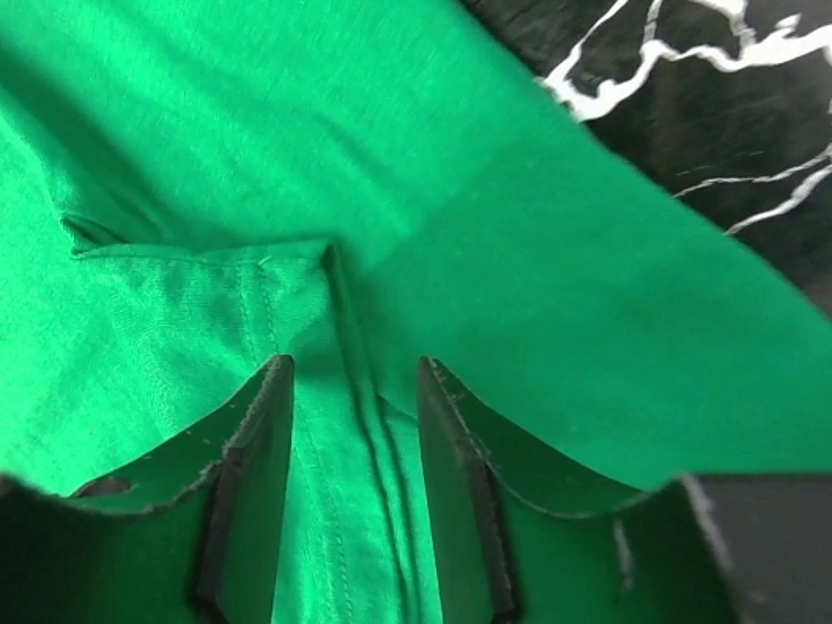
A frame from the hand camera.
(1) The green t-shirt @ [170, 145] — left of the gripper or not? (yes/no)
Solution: yes
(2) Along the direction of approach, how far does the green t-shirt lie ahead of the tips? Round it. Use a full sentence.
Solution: The fingertips would come level with the green t-shirt after a forward move of 6 centimetres.
